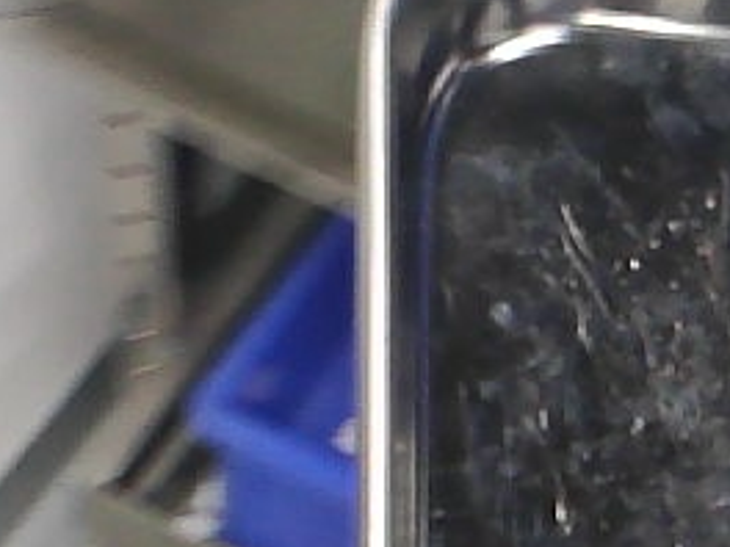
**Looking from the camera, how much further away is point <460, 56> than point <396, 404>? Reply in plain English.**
From the viewpoint, point <460, 56> is farther than point <396, 404> by approximately 1.8 inches.

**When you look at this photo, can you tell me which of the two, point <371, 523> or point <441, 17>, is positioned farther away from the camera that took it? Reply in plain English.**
Looking at point <371, 523> and point <441, 17>, the one further back is point <441, 17>.

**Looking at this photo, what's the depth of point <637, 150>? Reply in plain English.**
From the look of it, point <637, 150> is 6.6 inches from the camera.

